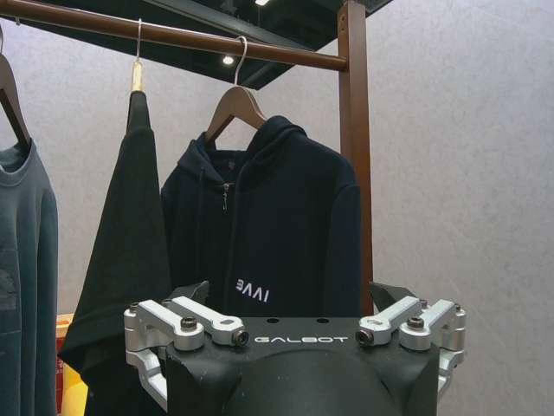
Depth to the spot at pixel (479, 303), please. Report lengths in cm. 103.6 centimetres
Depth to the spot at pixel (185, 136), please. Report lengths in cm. 204.1 centimetres
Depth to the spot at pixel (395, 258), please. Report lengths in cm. 132.9 centimetres
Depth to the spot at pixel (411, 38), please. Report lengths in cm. 129.9 centimetres
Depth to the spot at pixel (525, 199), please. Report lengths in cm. 93.9 centimetres
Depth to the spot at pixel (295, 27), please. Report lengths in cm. 382.2 centimetres
